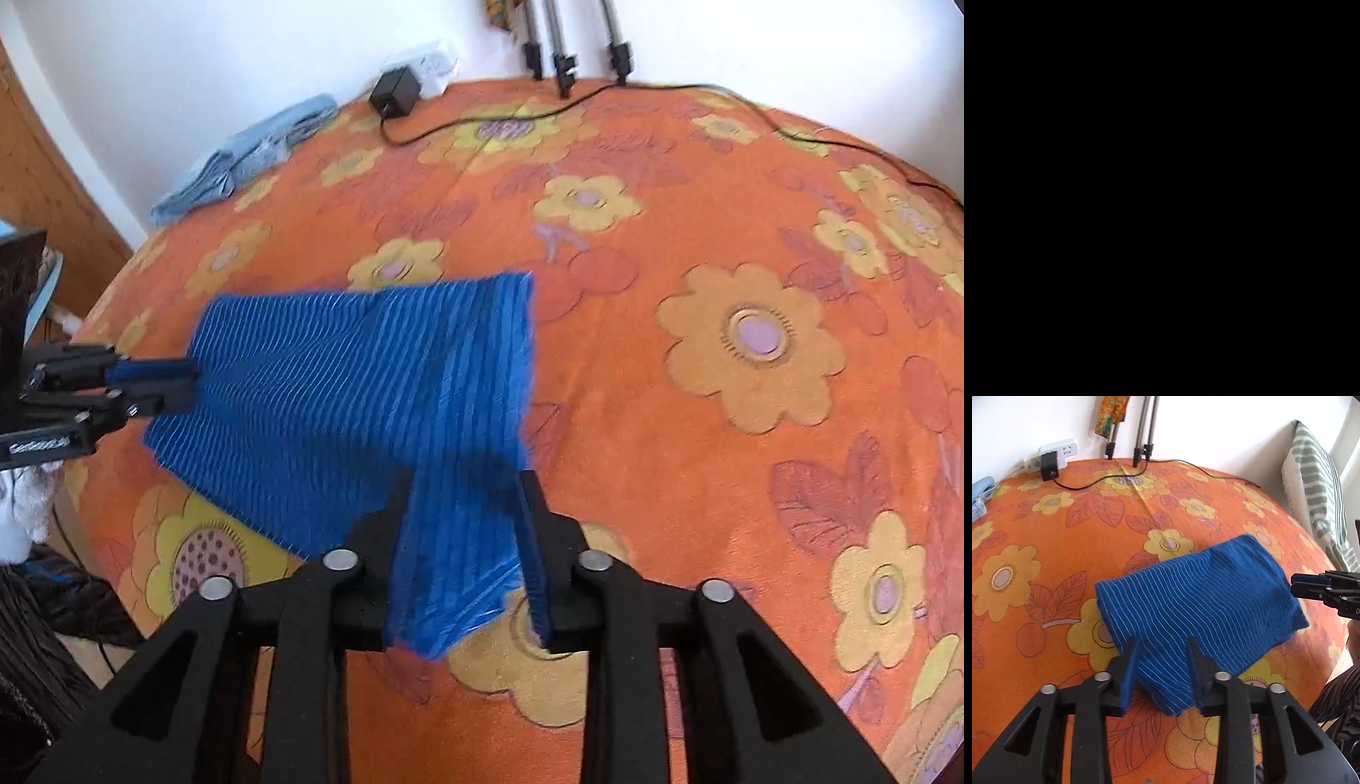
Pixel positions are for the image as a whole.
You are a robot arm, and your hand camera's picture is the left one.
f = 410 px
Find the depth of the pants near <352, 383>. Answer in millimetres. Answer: Estimated at 166 millimetres.
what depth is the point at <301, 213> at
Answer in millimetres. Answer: I'd estimate 327 millimetres.
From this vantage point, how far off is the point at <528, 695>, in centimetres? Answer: I'd say 11.6 centimetres.
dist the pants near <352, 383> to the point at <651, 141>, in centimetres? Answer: 30.6 centimetres
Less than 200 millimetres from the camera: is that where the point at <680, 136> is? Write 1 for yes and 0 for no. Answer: 0
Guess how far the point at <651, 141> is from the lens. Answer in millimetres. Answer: I'd say 279 millimetres.
